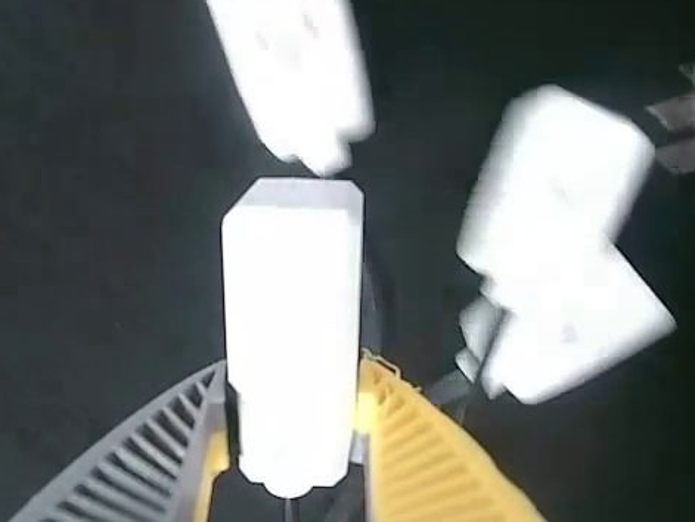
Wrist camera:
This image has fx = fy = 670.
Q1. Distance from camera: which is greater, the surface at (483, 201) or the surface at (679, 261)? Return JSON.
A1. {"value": "surface at (679, 261)"}

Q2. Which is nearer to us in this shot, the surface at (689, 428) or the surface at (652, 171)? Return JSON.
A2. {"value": "surface at (652, 171)"}

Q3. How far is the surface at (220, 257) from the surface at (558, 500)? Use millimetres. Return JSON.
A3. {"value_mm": 151}

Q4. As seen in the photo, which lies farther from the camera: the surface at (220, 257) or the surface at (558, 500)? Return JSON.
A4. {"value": "surface at (558, 500)"}

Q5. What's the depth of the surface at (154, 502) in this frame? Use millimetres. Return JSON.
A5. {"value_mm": 89}

